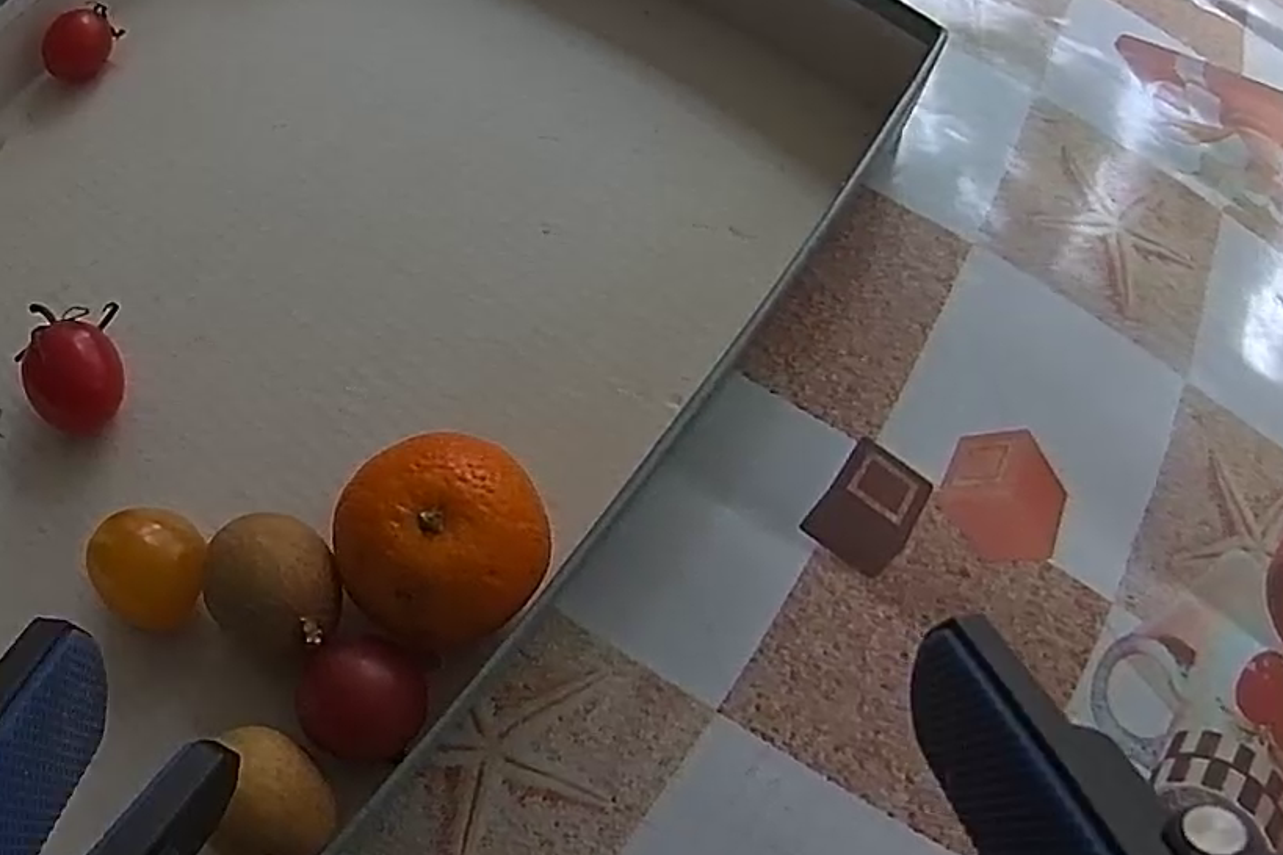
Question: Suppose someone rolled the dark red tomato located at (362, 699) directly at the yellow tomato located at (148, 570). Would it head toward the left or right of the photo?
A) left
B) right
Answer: A

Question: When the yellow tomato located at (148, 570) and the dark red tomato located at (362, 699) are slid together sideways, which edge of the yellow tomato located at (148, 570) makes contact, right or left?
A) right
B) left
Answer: A

